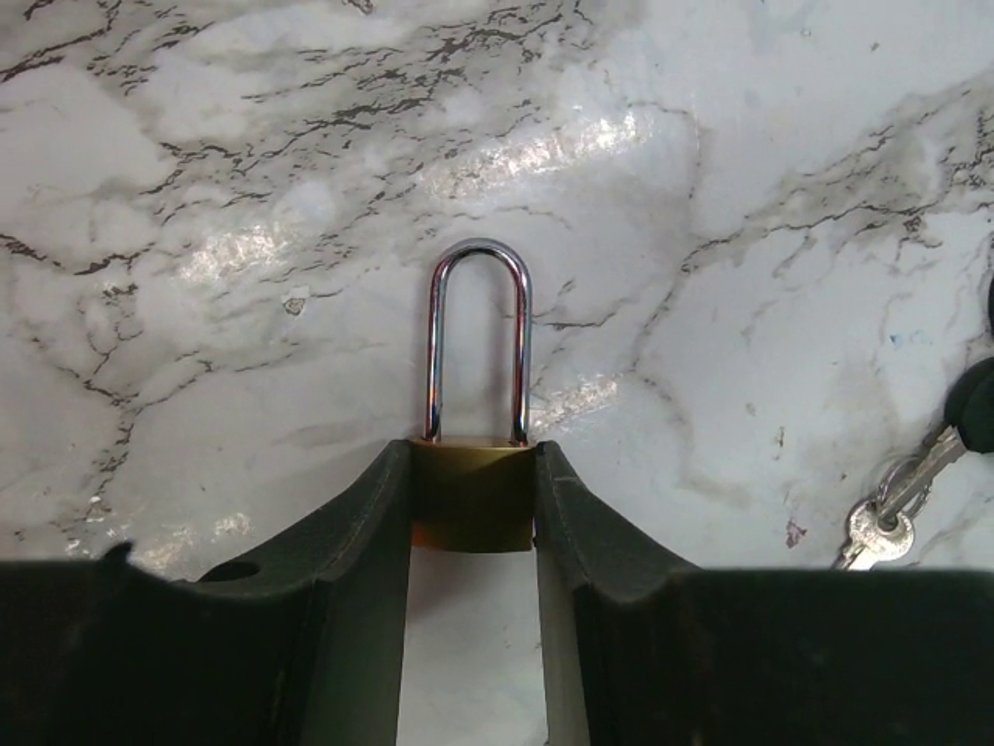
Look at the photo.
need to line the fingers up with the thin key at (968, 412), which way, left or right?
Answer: Right
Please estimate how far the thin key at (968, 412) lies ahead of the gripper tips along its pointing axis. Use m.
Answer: 0.03m
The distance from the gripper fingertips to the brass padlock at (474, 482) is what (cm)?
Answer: 1cm
